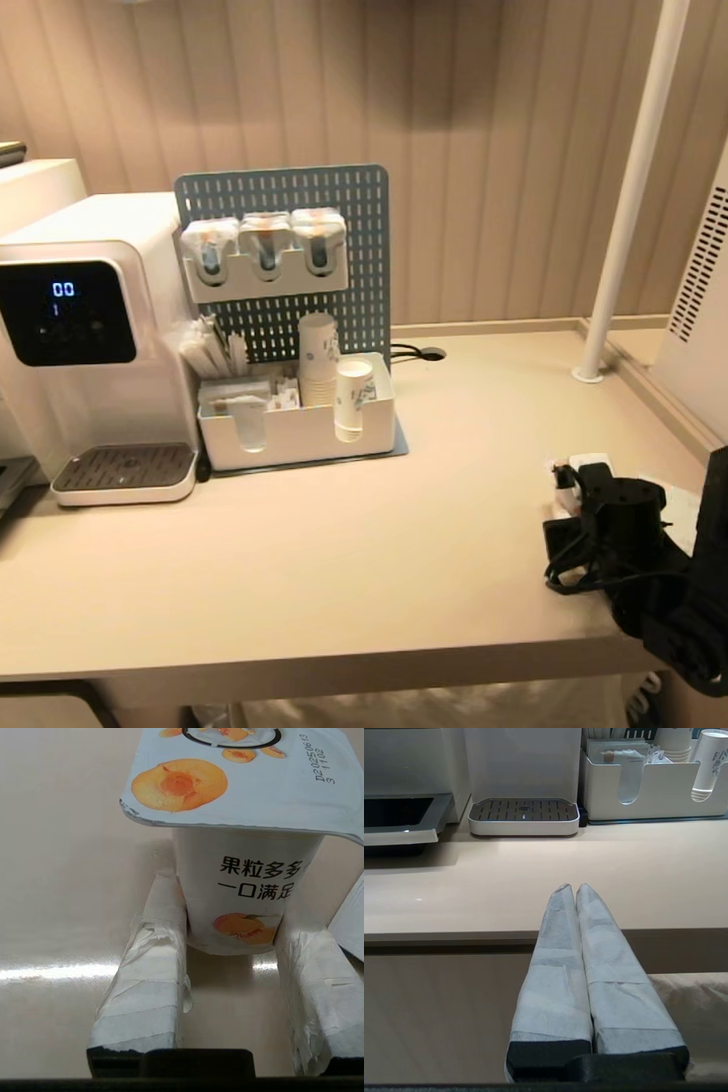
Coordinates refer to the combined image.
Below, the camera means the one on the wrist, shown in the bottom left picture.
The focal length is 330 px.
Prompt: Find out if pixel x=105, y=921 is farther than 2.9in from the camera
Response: yes

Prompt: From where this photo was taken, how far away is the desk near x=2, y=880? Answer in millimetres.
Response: Estimated at 143mm.

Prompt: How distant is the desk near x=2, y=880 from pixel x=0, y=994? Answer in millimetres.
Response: Somewhere around 49mm.

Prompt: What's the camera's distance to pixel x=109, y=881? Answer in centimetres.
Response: Its depth is about 14.9cm.

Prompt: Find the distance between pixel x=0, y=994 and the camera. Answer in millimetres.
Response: Its depth is about 123mm.

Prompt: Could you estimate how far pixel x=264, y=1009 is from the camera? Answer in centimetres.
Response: It's 13.2cm away.

